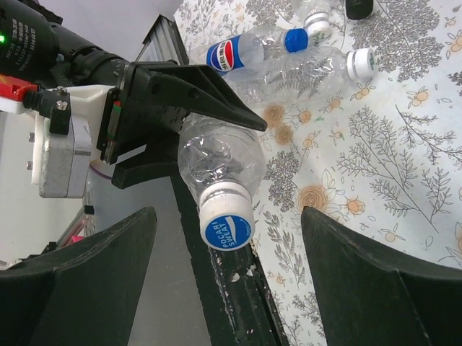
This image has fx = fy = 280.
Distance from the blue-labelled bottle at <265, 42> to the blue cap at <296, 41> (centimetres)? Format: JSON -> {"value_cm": 5}
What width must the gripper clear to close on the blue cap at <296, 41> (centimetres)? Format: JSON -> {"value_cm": 3}
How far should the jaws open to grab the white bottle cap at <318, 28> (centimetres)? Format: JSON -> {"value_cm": 3}
